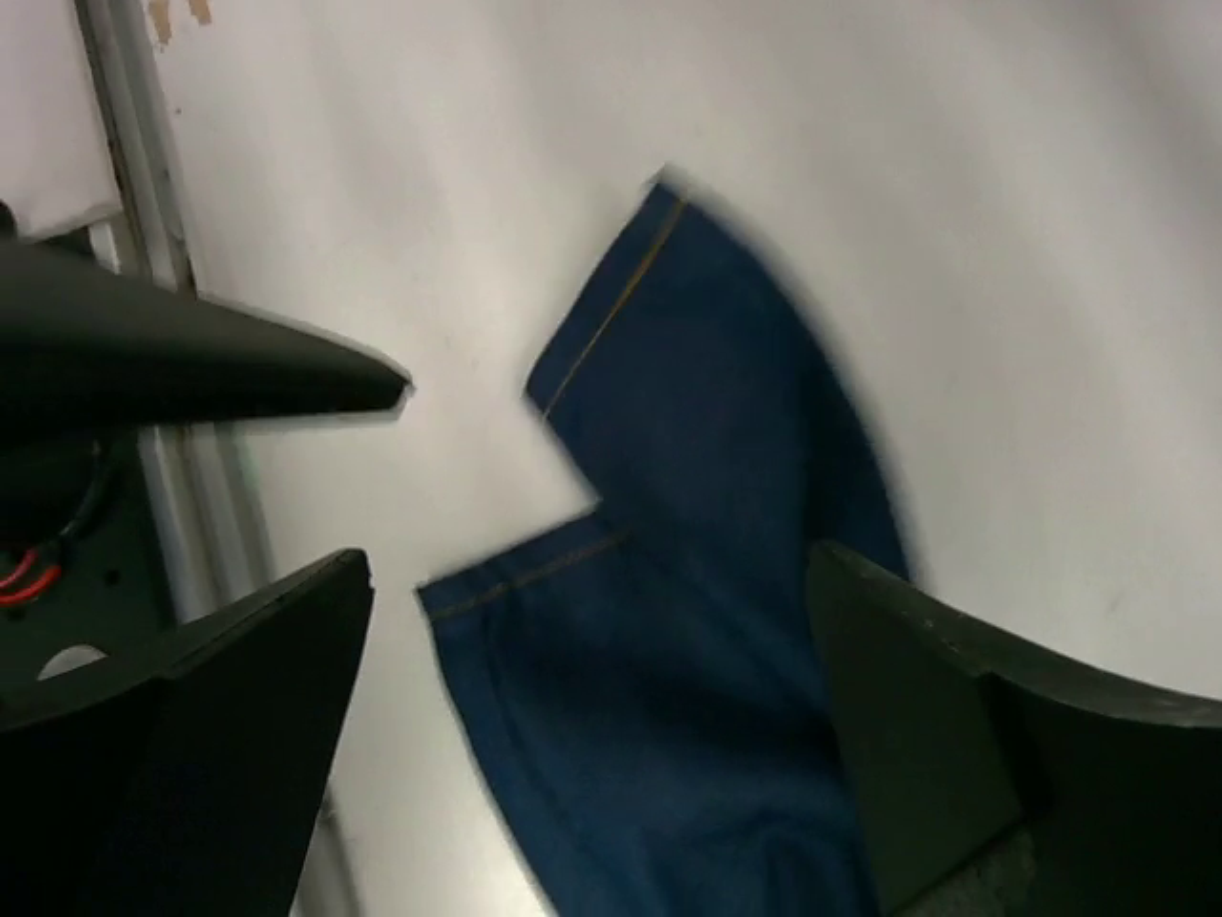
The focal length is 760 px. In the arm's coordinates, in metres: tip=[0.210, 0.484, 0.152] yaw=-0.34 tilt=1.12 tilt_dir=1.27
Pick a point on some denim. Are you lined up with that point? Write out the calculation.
Denim: at (634, 677)
Where the gripper would land if lowered straight down: (628, 601)
Offset right in the image ≈ 0.002 m
Offset up in the image ≈ -0.026 m
Image right, in the arm's axes = (cos(yaw), sin(yaw)) = (cos(-0.34), sin(-0.34)) = (0.943, -0.333)
Image up, in the arm's axes = (-sin(yaw), cos(yaw)) = (0.333, 0.943)
Move = offset right × image right + offset up × image up = 0.002 × (0.943, -0.333) + (-0.026) × (0.333, 0.943) = (-0.007, -0.025) m
Target = tip + move = (0.210, 0.484) + (-0.007, -0.025) = (0.203, 0.459) m
Distance to move = √((-0.007)² + (-0.025)²) = 0.026 m
Lined up (within 0.02 m)? 0.026 ≥ 0.02, so no
